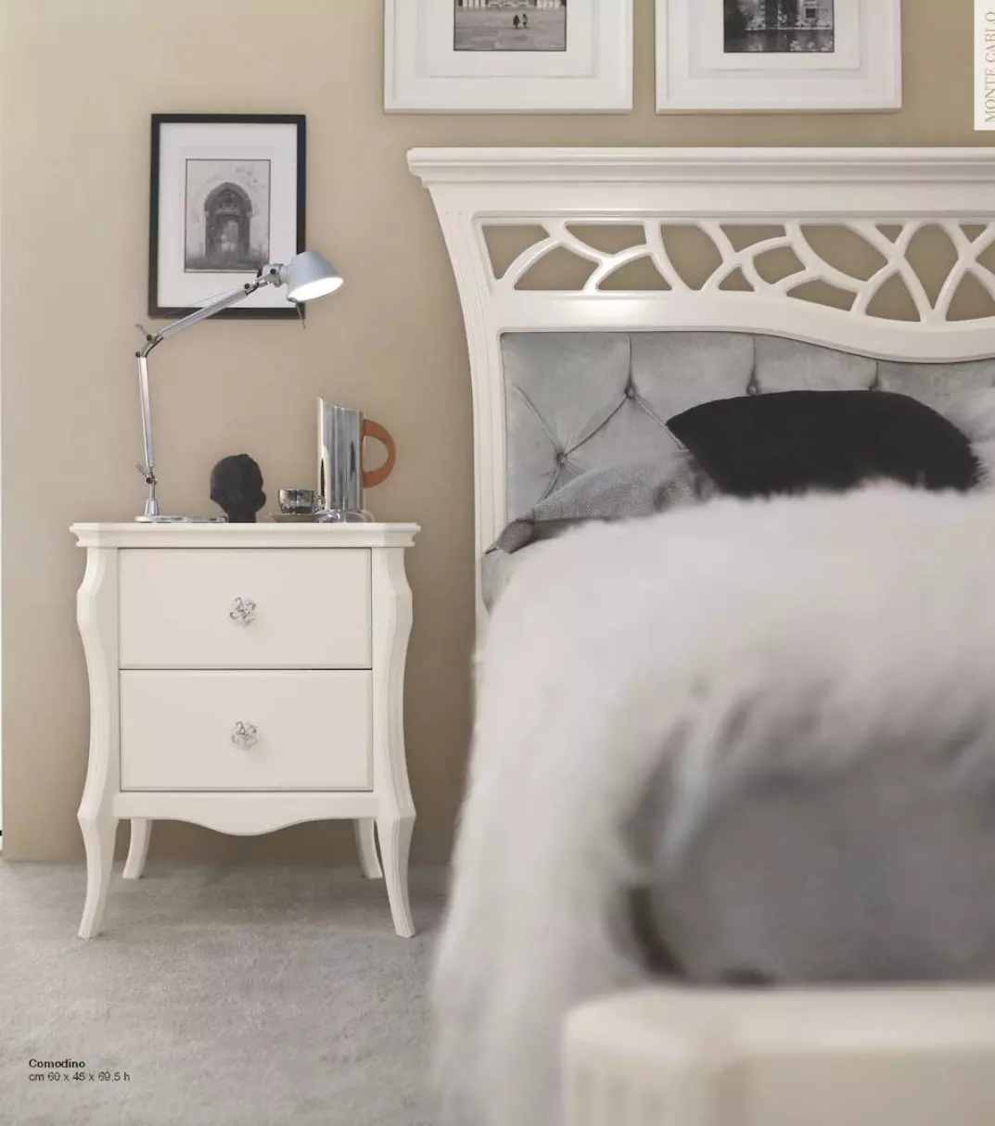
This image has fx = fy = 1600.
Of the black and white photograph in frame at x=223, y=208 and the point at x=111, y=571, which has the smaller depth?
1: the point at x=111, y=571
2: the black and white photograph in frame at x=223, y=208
1
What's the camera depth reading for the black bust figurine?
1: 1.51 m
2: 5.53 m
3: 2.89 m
3
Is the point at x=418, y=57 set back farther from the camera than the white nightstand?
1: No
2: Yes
2
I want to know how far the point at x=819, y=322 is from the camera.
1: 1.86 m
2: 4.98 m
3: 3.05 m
3
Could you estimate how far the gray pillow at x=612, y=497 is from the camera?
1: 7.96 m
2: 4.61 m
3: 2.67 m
3
